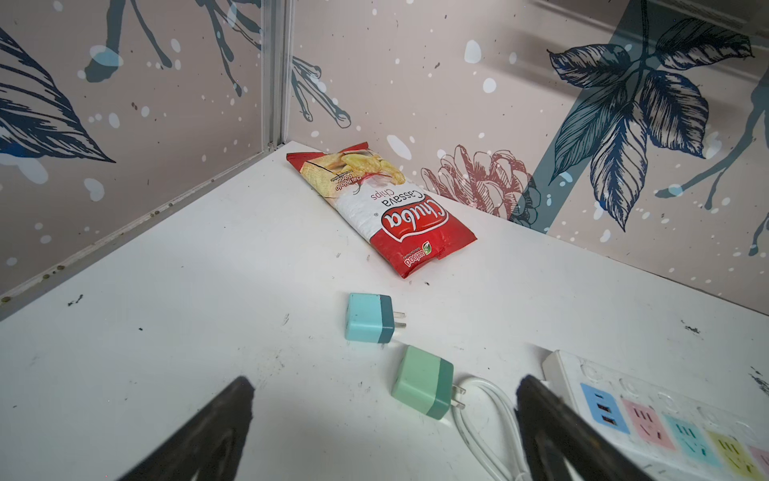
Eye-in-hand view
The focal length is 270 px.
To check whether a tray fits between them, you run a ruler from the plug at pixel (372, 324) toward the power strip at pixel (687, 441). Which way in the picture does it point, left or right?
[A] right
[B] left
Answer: A
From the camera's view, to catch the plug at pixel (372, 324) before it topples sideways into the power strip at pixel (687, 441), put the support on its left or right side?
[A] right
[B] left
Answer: A
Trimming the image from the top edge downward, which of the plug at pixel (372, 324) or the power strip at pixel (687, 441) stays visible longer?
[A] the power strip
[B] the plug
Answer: A
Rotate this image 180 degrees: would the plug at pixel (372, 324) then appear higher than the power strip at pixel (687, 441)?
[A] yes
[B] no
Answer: B
